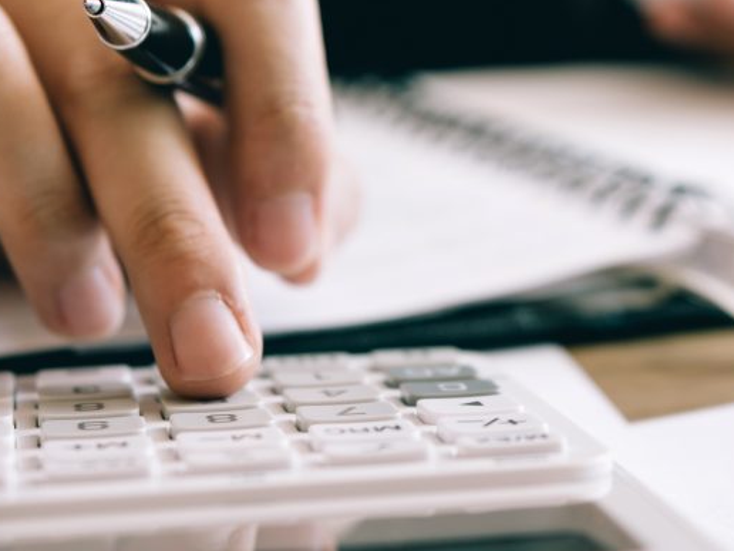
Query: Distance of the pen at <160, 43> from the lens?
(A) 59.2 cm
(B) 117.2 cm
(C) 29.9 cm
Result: (C) 29.9 cm
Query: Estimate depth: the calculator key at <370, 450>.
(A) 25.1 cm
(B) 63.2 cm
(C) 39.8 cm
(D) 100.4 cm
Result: (A) 25.1 cm
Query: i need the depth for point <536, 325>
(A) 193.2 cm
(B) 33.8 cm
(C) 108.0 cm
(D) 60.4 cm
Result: (B) 33.8 cm
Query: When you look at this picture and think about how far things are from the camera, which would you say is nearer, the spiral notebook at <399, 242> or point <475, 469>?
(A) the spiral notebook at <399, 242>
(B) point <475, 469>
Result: (B) point <475, 469>
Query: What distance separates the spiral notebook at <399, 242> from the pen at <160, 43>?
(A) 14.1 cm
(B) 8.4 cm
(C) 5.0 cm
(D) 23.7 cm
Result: (B) 8.4 cm
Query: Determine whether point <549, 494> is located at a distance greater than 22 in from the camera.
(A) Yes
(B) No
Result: (B) No
